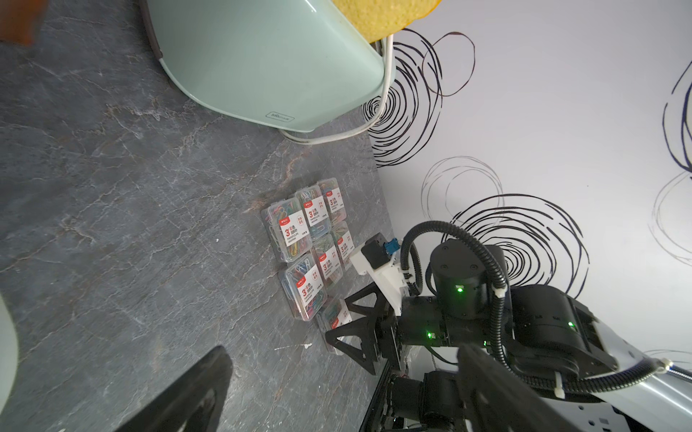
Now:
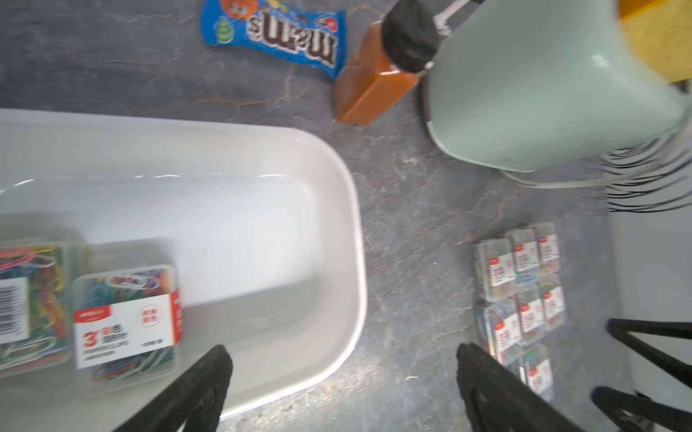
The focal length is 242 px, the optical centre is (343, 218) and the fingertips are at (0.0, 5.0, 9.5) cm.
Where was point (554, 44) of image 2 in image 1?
out of view
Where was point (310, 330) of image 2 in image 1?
out of view
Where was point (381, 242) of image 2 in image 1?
[111, 230]
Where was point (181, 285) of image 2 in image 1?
out of view
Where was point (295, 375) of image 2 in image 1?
out of view
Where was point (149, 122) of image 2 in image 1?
out of view
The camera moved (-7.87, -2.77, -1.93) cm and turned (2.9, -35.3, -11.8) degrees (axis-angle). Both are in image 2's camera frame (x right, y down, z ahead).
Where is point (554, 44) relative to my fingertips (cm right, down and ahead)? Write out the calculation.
Same point in image 1: out of view, so can't triangulate
Depth by eye ~ 17.6 cm
Right of the camera ~ 15.4 cm
Down from the camera ~ -12.0 cm
Offset = (right, down, depth) - fingertips = (15.4, -12.0, 17.6) - (0.0, 5.0, 9.5) = (15.4, -17.0, 8.1) cm
Between the fingers? no
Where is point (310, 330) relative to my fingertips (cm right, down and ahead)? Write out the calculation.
Same point in image 1: out of view, so can't triangulate
Depth by eye ~ 21.2 cm
Right of the camera ~ -2.9 cm
Down from the camera ~ 9.2 cm
Offset = (right, down, depth) - fingertips = (-2.9, 9.2, 21.2) - (0.0, 5.0, 9.5) = (-2.9, 4.2, 11.7) cm
Between the fingers? no
